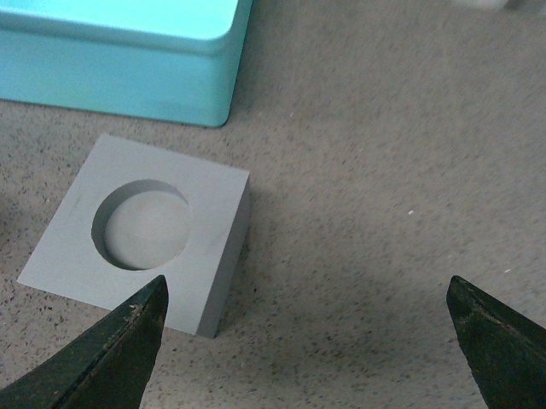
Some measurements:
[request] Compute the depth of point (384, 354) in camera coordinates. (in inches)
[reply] Approximately 9.0 inches.
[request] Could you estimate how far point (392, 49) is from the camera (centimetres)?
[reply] The camera is 35.0 centimetres from point (392, 49).
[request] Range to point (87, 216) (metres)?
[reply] It's about 0.171 metres away.
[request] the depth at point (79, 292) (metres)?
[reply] 0.157 metres from the camera.
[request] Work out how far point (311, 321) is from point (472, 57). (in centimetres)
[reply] Around 32.4 centimetres, point to point.
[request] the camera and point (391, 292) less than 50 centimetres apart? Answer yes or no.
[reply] yes
